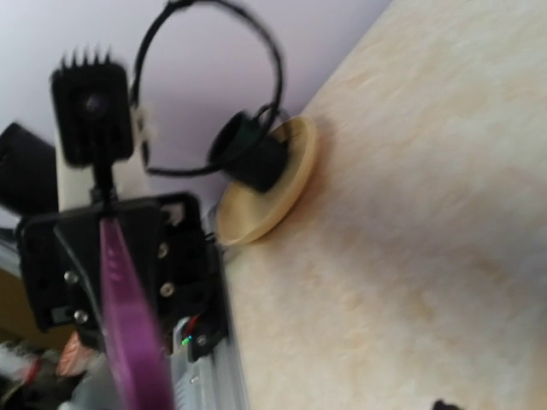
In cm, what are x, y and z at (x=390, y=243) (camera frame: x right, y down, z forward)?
(10.1, 3.2, 35.5)

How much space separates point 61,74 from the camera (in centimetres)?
17.7

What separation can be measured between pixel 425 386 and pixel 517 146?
183mm

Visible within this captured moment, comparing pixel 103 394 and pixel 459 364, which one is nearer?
pixel 459 364

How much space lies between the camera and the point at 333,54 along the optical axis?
68.7 centimetres

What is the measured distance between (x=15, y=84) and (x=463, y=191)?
652 mm

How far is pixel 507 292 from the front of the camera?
0.244 metres

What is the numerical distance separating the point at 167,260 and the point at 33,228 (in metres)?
0.071

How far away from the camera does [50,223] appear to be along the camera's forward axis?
20.4 centimetres

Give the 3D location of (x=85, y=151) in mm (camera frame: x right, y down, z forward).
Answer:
(-87, -25, 197)

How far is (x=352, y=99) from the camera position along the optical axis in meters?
0.555

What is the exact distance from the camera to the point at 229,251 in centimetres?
61.4

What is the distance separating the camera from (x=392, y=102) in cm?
47.0

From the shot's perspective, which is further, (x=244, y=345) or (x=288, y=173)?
(x=288, y=173)

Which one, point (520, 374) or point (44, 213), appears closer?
point (520, 374)

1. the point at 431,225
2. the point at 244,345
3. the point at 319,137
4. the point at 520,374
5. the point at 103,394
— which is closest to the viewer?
the point at 520,374

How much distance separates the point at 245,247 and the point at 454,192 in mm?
315

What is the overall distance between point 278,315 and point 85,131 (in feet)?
0.971

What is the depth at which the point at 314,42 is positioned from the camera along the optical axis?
26.52 inches

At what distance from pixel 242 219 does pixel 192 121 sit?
195 millimetres

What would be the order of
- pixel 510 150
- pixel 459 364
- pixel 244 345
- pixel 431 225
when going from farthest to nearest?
pixel 244 345, pixel 431 225, pixel 510 150, pixel 459 364

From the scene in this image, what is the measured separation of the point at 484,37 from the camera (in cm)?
38.9

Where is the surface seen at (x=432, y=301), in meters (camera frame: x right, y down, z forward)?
(0.113, 0.066, 0.288)
